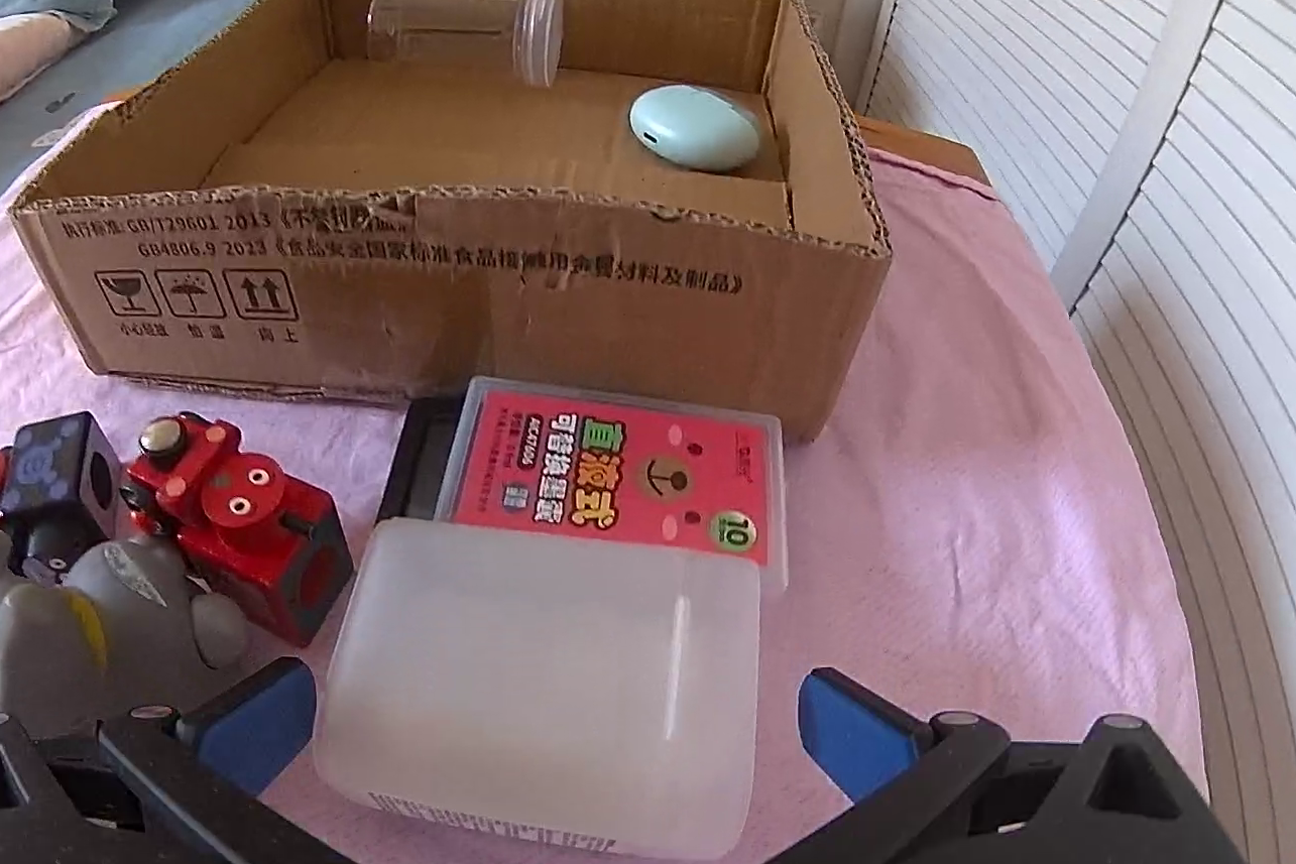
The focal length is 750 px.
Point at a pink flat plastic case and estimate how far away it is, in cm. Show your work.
Location: (626, 479)
Endpoints: (457, 435), (784, 507)
Span in the image = √((784 − 457)² + (507 − 435)²) = 335 px
Physical span ≈ 8.8 cm
Depth = focal length × physical span ÷ span in the image = 750 × 8.8 ÷ 335 = 19.7 cm
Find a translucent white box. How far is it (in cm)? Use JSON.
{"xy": [545, 692], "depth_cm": 13.8}
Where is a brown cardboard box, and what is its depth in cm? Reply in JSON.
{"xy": [435, 287], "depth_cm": 18.7}
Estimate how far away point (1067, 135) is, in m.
0.533
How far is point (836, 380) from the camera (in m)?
0.194
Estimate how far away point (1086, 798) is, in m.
0.060
